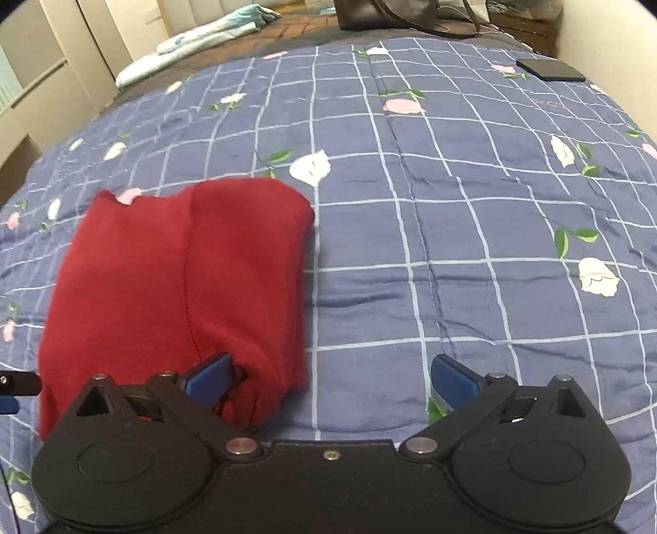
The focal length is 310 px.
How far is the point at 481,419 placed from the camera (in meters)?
0.06

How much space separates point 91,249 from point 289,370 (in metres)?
0.21

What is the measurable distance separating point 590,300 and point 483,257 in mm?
101

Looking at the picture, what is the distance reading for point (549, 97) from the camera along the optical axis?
321 millimetres

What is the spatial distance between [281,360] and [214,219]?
0.377ft

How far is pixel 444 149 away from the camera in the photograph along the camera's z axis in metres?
0.28

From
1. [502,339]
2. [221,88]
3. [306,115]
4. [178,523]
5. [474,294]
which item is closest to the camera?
[178,523]

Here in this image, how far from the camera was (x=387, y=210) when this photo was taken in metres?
0.26

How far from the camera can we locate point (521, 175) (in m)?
0.25

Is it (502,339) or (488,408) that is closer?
(488,408)

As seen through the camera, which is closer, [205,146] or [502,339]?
[502,339]

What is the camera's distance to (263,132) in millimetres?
338

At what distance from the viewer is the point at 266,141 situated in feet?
1.08

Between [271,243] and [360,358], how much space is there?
9.4 cm

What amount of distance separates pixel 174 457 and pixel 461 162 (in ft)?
1.04

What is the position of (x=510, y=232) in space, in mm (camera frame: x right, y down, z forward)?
(149, -42, 223)

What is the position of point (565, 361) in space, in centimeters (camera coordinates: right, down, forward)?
(16.4, 5.5, 16.4)

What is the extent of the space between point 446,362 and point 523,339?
0.10 metres

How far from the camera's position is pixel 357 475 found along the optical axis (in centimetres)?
4.8

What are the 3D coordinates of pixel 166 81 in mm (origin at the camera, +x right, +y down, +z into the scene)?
(-529, -646, 716)

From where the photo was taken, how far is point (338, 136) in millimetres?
309

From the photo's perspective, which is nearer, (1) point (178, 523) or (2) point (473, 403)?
(1) point (178, 523)

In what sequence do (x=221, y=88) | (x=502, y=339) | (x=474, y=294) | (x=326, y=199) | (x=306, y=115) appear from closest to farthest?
(x=502, y=339) < (x=474, y=294) < (x=326, y=199) < (x=306, y=115) < (x=221, y=88)
